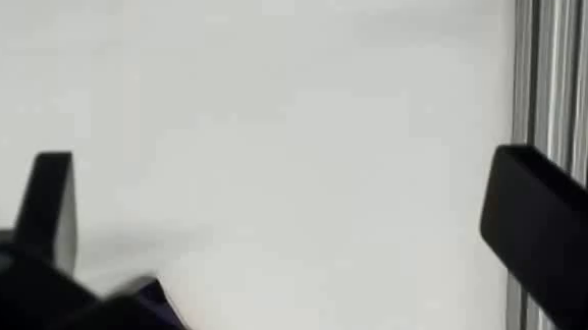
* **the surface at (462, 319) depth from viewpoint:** 65 cm
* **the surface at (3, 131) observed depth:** 47 cm
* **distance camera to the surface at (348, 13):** 53 cm
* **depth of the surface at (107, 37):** 48 cm
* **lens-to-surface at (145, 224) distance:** 53 cm
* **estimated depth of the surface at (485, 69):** 59 cm
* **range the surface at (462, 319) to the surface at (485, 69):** 21 cm
